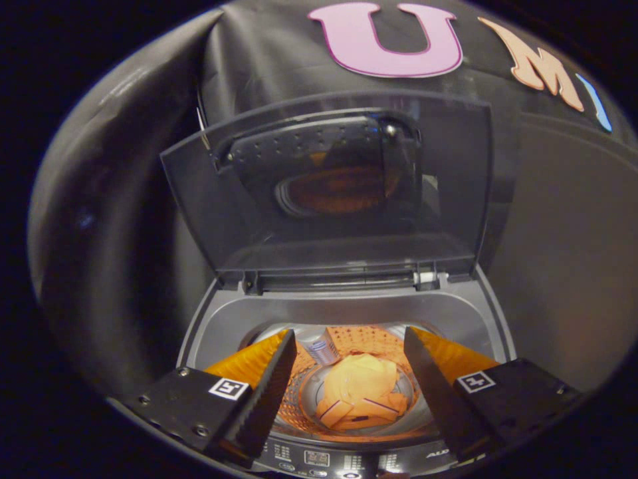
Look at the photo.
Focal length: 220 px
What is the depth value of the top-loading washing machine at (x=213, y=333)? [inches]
9.6
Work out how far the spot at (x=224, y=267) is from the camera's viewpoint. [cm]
28.5
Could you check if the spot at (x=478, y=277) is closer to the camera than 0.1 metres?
No
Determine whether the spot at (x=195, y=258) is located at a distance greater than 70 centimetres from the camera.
No
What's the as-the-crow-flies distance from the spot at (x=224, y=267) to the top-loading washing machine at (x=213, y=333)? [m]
0.107
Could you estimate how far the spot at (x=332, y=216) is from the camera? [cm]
21.3
